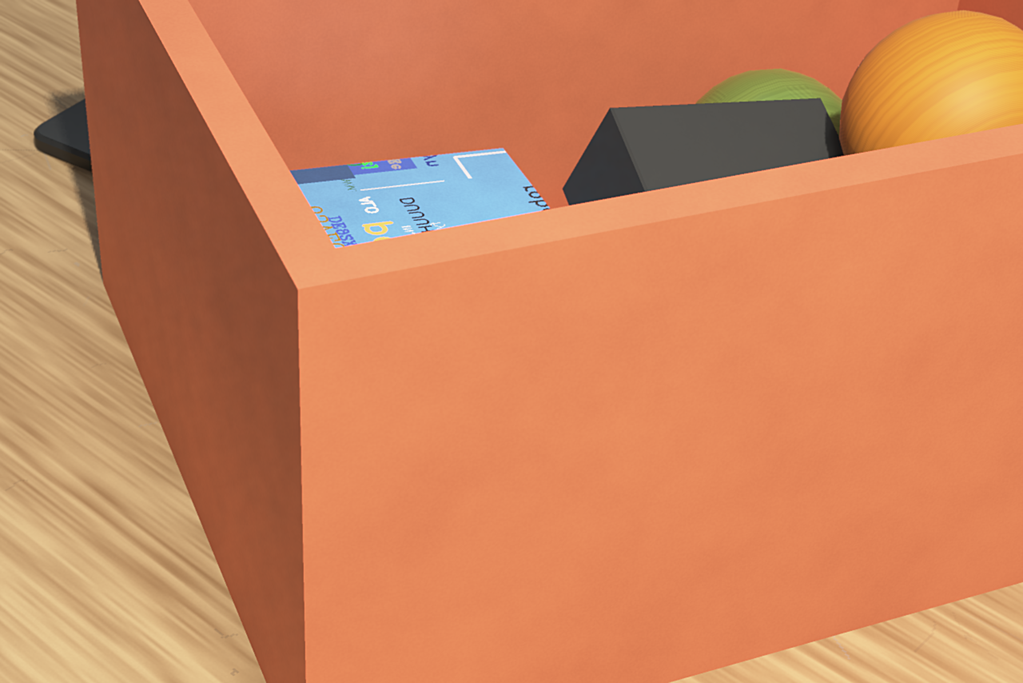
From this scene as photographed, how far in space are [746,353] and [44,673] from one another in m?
0.230

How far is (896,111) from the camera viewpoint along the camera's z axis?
0.586 metres

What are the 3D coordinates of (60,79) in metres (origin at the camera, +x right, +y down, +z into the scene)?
(-0.205, -0.119, 0.831)

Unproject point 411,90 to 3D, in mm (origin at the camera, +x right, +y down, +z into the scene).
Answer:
(-38, -95, 693)

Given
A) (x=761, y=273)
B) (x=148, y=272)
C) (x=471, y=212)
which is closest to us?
(x=761, y=273)

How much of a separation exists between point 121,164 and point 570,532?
21.5 centimetres

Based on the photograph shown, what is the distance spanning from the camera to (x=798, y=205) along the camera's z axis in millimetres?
460

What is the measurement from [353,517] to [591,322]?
0.078 meters

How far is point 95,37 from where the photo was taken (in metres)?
0.609

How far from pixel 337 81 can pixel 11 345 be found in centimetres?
15.4

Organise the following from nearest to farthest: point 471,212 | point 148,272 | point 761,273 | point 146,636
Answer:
point 761,273, point 146,636, point 148,272, point 471,212

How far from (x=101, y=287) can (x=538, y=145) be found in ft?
0.592

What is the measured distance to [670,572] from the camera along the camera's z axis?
52.3 centimetres

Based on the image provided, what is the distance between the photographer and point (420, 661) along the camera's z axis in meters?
0.503

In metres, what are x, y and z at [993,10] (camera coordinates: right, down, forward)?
(0.199, -0.136, 0.754)

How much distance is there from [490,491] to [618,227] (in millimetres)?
81

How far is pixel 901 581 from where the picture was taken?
570 millimetres

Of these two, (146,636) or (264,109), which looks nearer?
(146,636)

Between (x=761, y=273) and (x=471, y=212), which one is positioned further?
(x=471, y=212)

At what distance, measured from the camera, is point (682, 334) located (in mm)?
470

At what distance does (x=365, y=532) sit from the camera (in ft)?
1.529

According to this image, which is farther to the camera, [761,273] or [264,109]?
[264,109]

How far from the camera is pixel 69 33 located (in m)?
0.867
